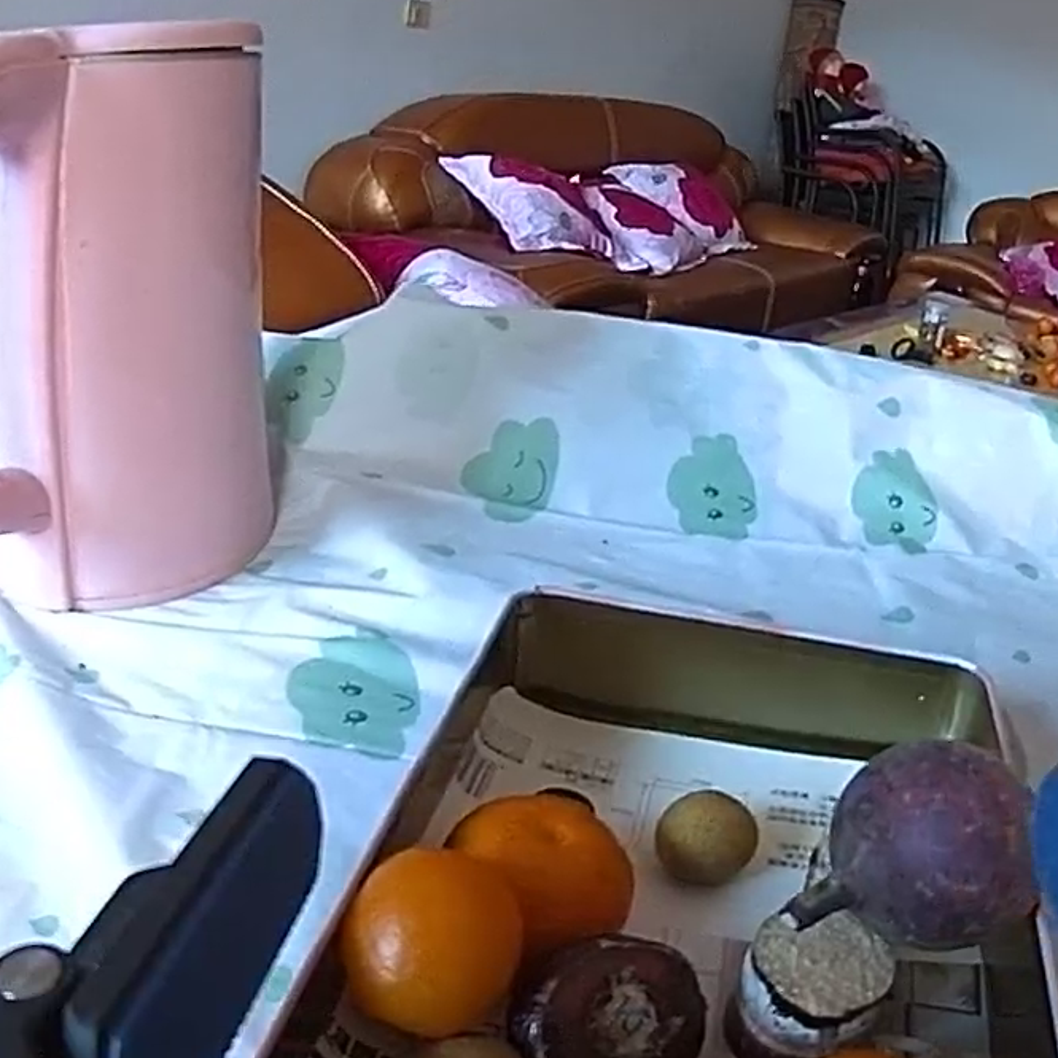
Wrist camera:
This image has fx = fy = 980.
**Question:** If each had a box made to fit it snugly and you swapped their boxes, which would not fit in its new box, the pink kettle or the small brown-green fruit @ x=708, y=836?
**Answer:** the pink kettle

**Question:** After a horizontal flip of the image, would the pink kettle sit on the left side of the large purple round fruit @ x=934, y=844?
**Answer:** no

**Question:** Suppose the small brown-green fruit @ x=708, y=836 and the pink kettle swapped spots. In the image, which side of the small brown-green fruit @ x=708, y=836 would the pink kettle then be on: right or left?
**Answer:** right

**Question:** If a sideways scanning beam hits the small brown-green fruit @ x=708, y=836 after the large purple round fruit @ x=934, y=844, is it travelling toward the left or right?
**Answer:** left

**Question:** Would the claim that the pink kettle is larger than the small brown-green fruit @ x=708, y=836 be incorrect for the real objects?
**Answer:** no

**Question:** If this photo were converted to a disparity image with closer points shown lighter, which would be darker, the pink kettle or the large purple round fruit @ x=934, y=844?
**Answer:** the pink kettle

